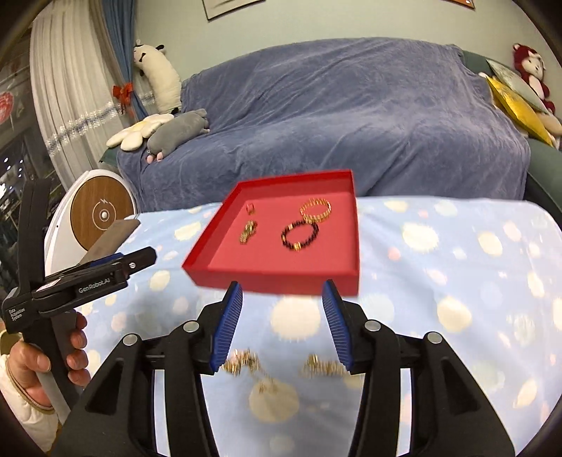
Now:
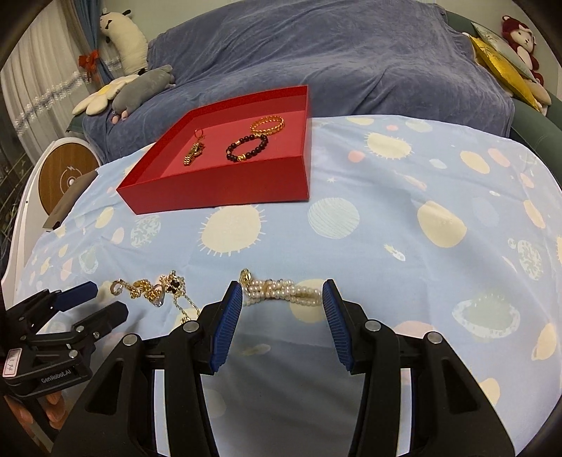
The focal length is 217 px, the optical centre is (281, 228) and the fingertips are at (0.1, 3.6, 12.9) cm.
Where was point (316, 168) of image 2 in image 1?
[363, 264]
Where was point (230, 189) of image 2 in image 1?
[290, 282]
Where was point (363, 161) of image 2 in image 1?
[400, 260]
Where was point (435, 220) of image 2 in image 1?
[450, 312]
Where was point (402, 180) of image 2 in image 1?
[428, 279]
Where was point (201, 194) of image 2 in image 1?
[263, 283]
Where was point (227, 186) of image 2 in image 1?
[288, 280]
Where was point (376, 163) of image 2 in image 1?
[410, 261]
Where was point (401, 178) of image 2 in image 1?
[428, 276]
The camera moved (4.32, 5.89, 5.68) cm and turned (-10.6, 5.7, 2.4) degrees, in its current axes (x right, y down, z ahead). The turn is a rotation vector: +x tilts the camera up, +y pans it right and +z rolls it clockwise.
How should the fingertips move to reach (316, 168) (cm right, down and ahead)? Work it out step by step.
In image 1: (363, 264)
Lens distortion: too large to triangulate
Depth ≈ 23.4 cm
Right of the camera ≈ 3.9 cm
Down from the camera ≈ -6.7 cm
Offset = (right, down, depth) − fingertips = (3.9, -6.7, 23.4) − (0.1, 3.6, 12.9) = (3.8, -10.3, 10.5) cm
Is that point where the fingertips would close? no
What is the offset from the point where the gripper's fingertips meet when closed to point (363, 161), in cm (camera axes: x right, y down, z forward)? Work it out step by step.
In image 1: (400, 260)
Lens distortion: too large to triangulate
Depth ≈ 21.6 cm
Right of the camera ≈ 8.9 cm
Down from the camera ≈ -7.3 cm
Offset = (right, down, depth) − fingertips = (8.9, -7.3, 21.6) − (0.1, 3.6, 12.9) = (8.8, -10.9, 8.7) cm
Is that point where the fingertips would close? no
